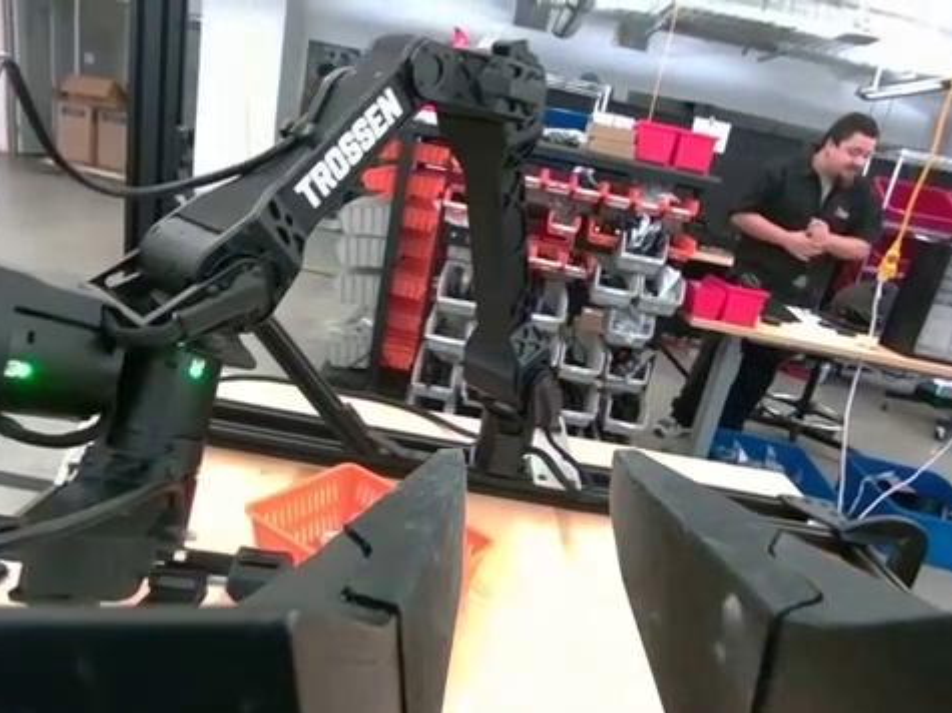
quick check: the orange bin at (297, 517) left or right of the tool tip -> left
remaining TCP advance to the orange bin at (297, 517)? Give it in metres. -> 0.325 meters
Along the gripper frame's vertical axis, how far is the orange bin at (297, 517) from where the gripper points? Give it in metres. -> 0.226 meters down
